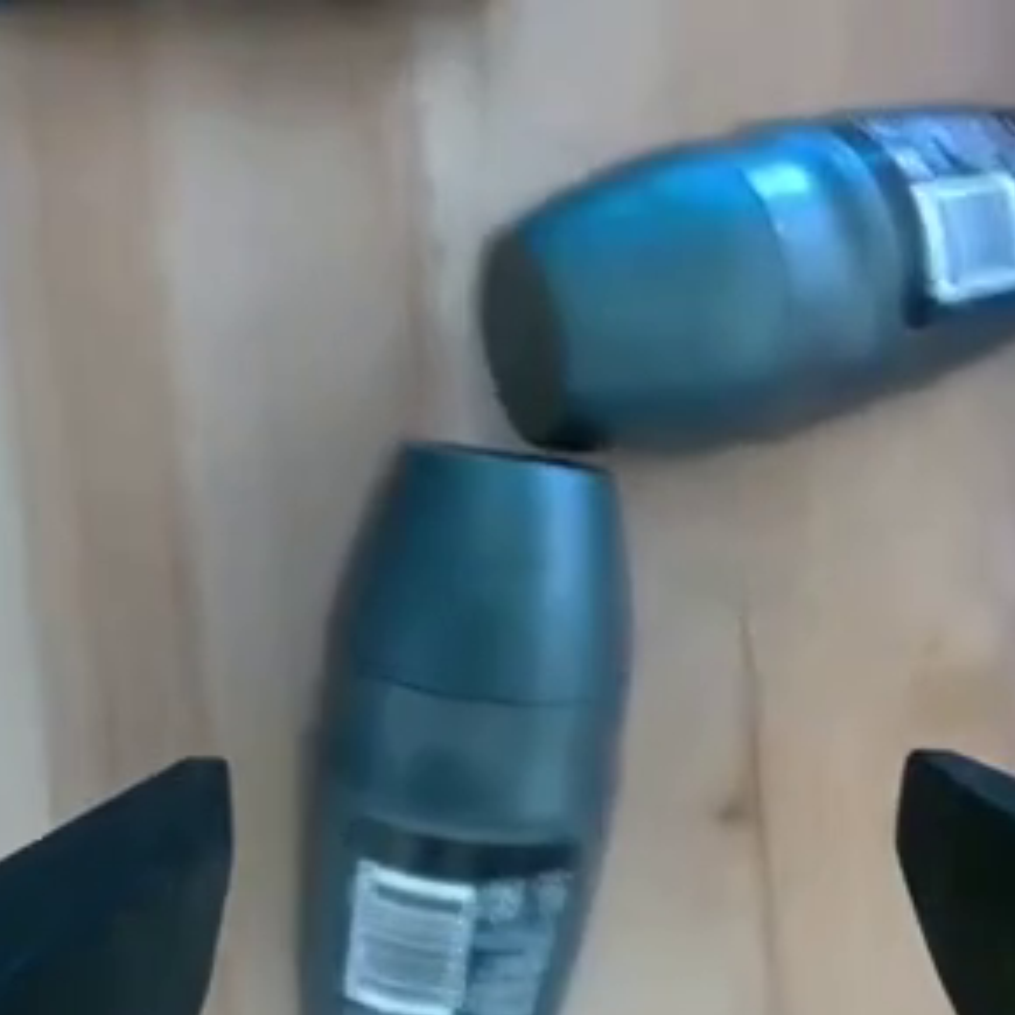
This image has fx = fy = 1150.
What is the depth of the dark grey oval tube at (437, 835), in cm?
15.6
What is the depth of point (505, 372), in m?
0.16
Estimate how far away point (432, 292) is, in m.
0.19
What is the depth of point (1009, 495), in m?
0.20
